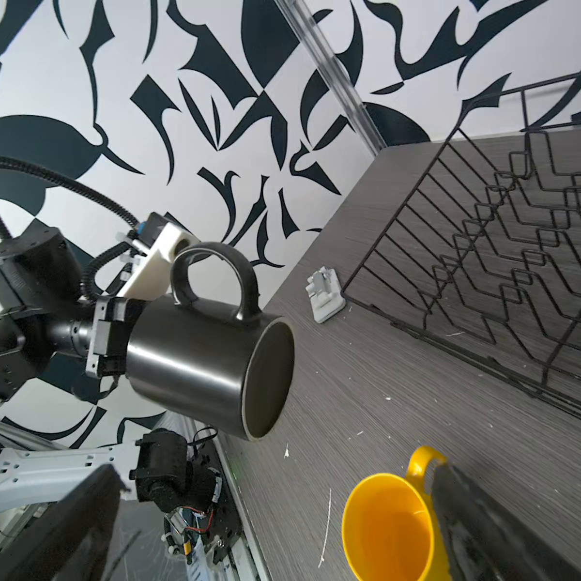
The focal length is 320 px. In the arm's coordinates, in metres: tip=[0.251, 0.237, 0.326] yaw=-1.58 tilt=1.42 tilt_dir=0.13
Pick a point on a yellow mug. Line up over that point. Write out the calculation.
Yellow mug: at (393, 541)
Spot straight below the gripper: below the image
Gap right in the image ≈ -0.097 m
Gap up in the image ≈ 0.065 m
Image right, in the arm's axes = (cos(yaw), sin(yaw)) = (cos(-1.58), sin(-1.58)) = (-0.009, -1.000)
Image up, in the arm's axes = (-sin(yaw), cos(yaw)) = (1.000, -0.009)
Move = gap right × image right + gap up × image up = -0.097 × (-0.009, -1.000) + 0.065 × (1.000, -0.009) = (0.066, 0.096) m
New position = tip + move = (0.251, 0.237) + (0.066, 0.096) = (0.317, 0.333) m
Length of the move = √(0.066² + 0.096²) = 0.116 m
Already lined up (within 0.02 m)? 0.116 ≥ 0.02, so no
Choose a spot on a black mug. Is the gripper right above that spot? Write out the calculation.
Black mug: at (209, 352)
Spot straight below the gripper: below the image
Gap right in the image ≈ -0.065 m
Gap up in the image ≈ 0.093 m
Image right, in the arm's axes = (cos(yaw), sin(yaw)) = (cos(-1.58), sin(-1.58)) = (-0.009, -1.000)
Image up, in the arm's axes = (-sin(yaw), cos(yaw)) = (1.000, -0.009)
Move = gap right × image right + gap up × image up = -0.065 × (-0.009, -1.000) + 0.093 × (1.000, -0.009) = (0.094, 0.064) m
New position = tip + move = (0.251, 0.237) + (0.094, 0.064) = (0.345, 0.301) m
Length of the move = √(0.094² + 0.064²) = 0.114 m
Lined up (within 0.02 m)? 0.114 ≥ 0.02, so no
